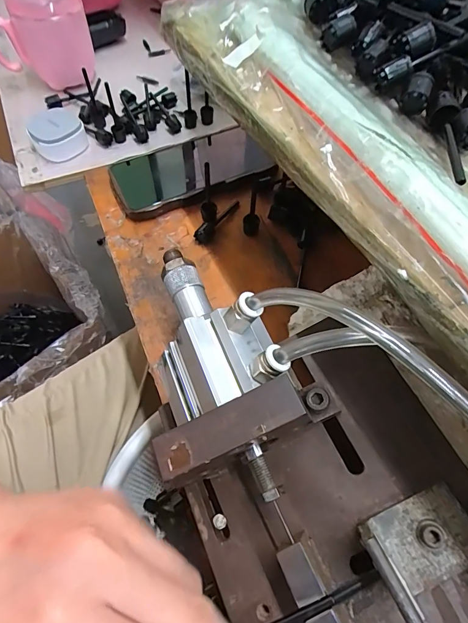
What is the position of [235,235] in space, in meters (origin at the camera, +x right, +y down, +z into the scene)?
(0.001, -0.072, 0.346)

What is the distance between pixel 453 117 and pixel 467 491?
190mm

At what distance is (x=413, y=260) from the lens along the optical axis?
0.154m

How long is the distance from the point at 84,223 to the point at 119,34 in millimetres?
829

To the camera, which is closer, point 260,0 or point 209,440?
point 209,440

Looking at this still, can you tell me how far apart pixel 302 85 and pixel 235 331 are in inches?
5.47

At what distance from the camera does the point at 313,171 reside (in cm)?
18.6

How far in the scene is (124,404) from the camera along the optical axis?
42.8 cm

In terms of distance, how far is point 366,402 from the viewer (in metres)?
0.221

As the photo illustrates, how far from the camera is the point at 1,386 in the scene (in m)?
0.533

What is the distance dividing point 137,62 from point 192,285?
442 millimetres

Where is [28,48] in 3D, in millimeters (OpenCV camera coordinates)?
(-253, -324, 437)

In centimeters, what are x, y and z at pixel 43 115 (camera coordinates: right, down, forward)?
(-20.9, -21.5, 39.1)

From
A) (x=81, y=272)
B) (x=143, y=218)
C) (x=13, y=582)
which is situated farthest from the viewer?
(x=81, y=272)

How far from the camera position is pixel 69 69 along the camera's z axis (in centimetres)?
49.0

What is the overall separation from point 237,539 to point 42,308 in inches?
32.59

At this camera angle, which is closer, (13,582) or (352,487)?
(13,582)

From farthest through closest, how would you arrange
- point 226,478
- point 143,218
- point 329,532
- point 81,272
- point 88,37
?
point 81,272 → point 88,37 → point 143,218 → point 226,478 → point 329,532

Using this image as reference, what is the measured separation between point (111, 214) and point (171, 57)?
12.29 inches

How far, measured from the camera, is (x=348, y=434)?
21.5 centimetres

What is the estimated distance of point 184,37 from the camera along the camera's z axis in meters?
0.253

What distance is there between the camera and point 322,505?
0.673 ft

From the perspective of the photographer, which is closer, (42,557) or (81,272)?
(42,557)
